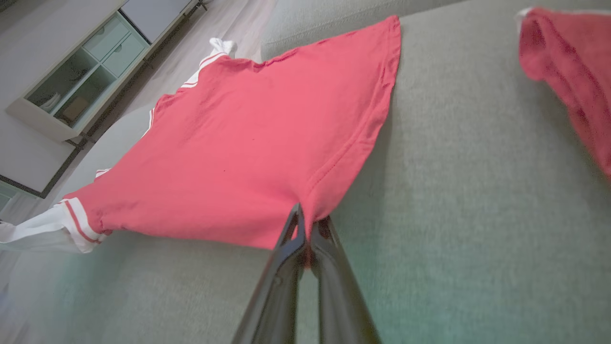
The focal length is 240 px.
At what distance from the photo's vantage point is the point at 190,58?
183.8 cm

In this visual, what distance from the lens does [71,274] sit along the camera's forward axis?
1.014 ft

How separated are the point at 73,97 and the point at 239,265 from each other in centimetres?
230.9

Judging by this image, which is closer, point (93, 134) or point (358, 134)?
point (358, 134)

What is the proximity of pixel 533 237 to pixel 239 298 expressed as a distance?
0.194 m

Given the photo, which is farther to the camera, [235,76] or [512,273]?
[235,76]

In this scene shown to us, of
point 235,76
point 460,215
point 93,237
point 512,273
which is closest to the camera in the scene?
point 512,273

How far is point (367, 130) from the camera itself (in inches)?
7.25

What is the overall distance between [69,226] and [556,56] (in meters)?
0.417

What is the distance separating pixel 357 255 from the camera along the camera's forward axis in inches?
6.22

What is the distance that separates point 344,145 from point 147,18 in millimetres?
2658

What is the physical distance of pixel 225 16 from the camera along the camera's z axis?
6.766 feet

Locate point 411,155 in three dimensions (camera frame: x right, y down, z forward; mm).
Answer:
(79, -26, 175)

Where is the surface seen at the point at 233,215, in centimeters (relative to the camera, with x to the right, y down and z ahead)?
(-5.7, 1.9, 18.5)

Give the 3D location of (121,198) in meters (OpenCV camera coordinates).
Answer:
(-0.195, 0.008, 0.243)

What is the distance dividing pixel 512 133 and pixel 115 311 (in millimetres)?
389

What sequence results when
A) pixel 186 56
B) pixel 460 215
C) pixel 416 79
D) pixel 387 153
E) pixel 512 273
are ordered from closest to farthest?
pixel 512 273 < pixel 460 215 < pixel 387 153 < pixel 416 79 < pixel 186 56

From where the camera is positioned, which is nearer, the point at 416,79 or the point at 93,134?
the point at 416,79

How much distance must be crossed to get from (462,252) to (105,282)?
359mm

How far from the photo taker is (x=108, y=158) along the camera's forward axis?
458 millimetres

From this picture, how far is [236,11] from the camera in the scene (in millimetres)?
1983

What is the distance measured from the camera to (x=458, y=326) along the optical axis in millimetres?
122

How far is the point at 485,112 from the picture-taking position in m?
0.169
